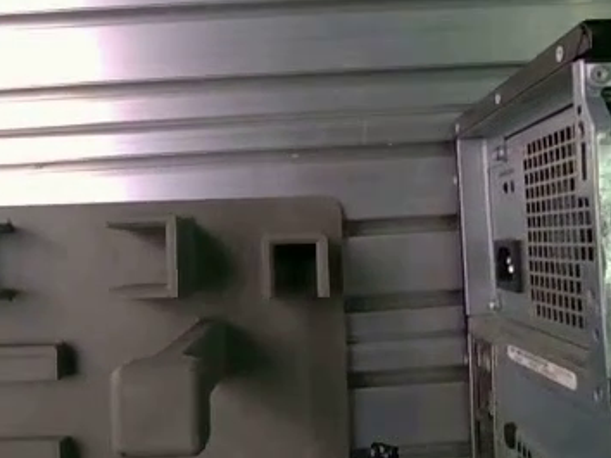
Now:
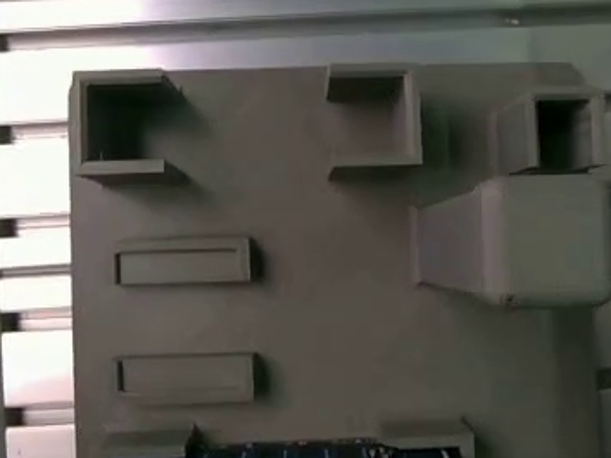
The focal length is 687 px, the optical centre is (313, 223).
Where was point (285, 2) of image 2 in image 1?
[97, 146]
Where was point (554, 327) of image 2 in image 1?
[314, 416]
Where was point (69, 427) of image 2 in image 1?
out of view
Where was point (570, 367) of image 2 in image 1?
[327, 448]
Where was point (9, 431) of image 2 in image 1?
out of view
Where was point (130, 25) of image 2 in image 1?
out of view
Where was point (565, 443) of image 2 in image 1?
out of view
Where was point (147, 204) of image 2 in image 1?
out of view
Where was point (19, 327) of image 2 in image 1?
out of view
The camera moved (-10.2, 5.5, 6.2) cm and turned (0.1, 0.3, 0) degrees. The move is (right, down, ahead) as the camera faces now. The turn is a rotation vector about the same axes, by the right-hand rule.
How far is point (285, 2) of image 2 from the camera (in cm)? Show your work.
Same point in image 1: (97, 146)
Lens distortion: small
With the camera's turn undone = (97, 146) rotated by (-0.1, -0.3, 0) degrees = (93, 147)
Parallax in x = 93 − 285 = -192 px
Pixels from centre = 93 − 313 = -220 px
Depth = (focal length × move right − pixels from centre × move ahead) / parallax = (687 × (-10.2) − (-220) × 6.2) / (-192) = (-7007.4 − (-1364)) / (-192) = -5643.4 / (-192) = 29.4 cm
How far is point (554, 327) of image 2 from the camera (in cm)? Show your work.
Same point in image 1: (314, 416)
Lens distortion: small
With the camera's turn undone = (314, 416) rotated by (-0.1, -0.3, 0) degrees = (310, 417)
Parallax in x = 310 − 554 = -244 px
Pixels from centre = 310 − 313 = -3 px
Depth = (focal length × move right − pixels from centre × move ahead) / parallax = (687 × (-10.2) − (-3) × 6.2) / (-244) = (-7007.4 − (-18.6)) / (-244) = -6988.8 / (-244) = 28.6 cm
